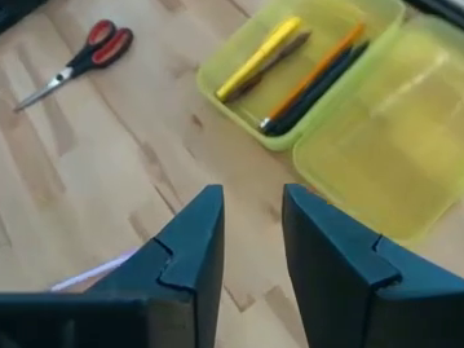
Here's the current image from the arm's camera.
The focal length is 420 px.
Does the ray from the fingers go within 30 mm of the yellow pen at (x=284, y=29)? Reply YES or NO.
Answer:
NO.
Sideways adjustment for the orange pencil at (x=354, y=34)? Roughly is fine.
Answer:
With respect to the gripper tips, the lateral displacement of the orange pencil at (x=354, y=34) is 139 mm to the right.
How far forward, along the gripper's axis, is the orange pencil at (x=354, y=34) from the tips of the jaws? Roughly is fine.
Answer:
The axial distance from the jaws to the orange pencil at (x=354, y=34) is 388 mm.
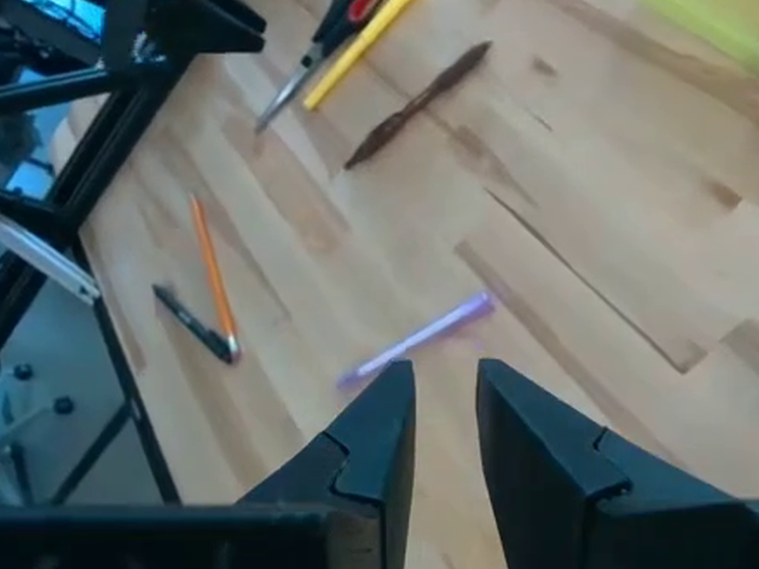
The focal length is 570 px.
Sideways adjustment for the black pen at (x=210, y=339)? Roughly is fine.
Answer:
With respect to the gripper tips, the lateral displacement of the black pen at (x=210, y=339) is 178 mm to the left.
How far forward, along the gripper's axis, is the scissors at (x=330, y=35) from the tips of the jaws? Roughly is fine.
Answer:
The axial distance from the jaws to the scissors at (x=330, y=35) is 431 mm.
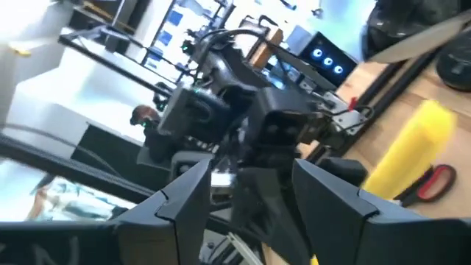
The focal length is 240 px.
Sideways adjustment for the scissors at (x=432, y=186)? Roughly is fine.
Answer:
With respect to the gripper tips, the lateral displacement of the scissors at (x=432, y=186) is 314 mm to the right.
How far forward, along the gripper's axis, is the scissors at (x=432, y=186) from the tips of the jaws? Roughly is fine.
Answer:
The axial distance from the jaws to the scissors at (x=432, y=186) is 237 mm.
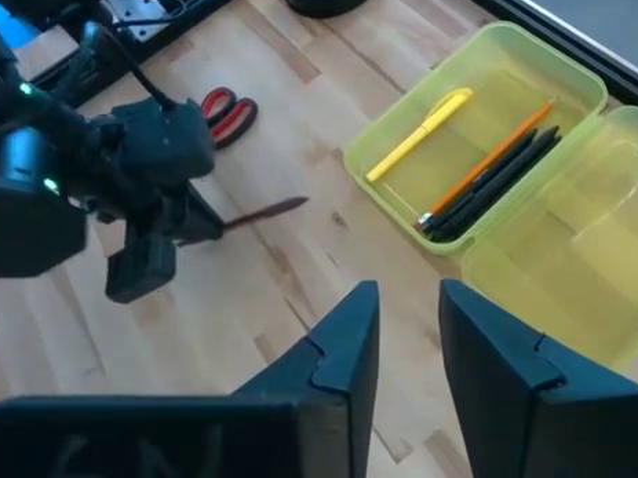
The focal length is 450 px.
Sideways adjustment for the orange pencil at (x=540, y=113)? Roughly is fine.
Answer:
With respect to the gripper tips, the lateral displacement of the orange pencil at (x=540, y=113) is 145 mm to the right.
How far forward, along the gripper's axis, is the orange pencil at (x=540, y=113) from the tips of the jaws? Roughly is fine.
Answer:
The axial distance from the jaws to the orange pencil at (x=540, y=113) is 338 mm.
